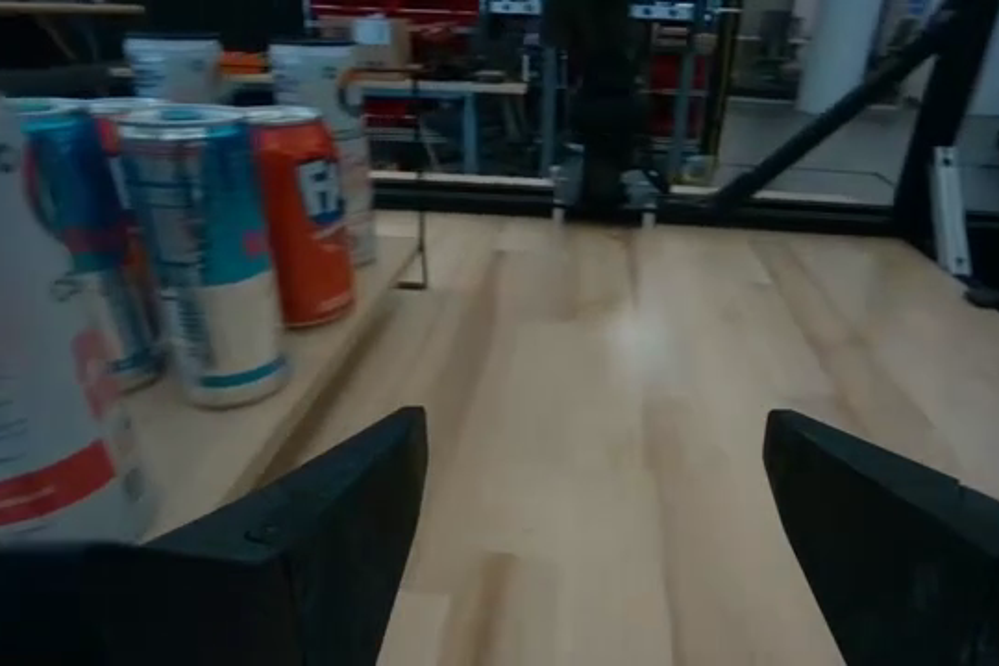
Compared with the fingertips, the orange can @ (291, 137) sits off to the side by 15.2 cm to the left.
The lateral and vertical move bringing the gripper in line with the white can @ (172, 58) is 25.7 cm to the left and 9.5 cm up.
The white can @ (172, 58) lies ahead of the gripper tips, along the gripper axis, by 32.0 cm.
The orange can @ (291, 137) lies ahead of the gripper tips, along the gripper axis, by 23.5 cm.
